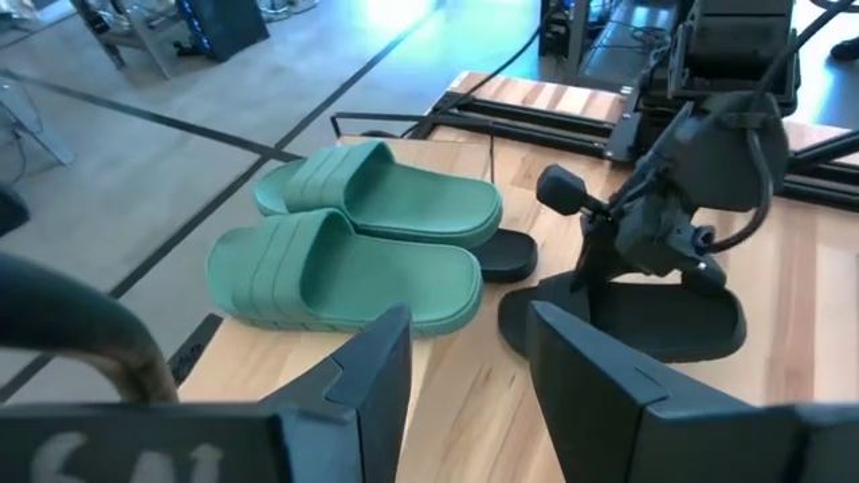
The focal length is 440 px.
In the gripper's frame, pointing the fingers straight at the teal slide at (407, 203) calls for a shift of 36 millimeters left and 53 millimeters down.
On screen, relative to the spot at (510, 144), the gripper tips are lower.
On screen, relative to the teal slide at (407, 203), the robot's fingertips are lower.
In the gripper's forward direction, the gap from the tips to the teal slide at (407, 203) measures 326 millimeters.
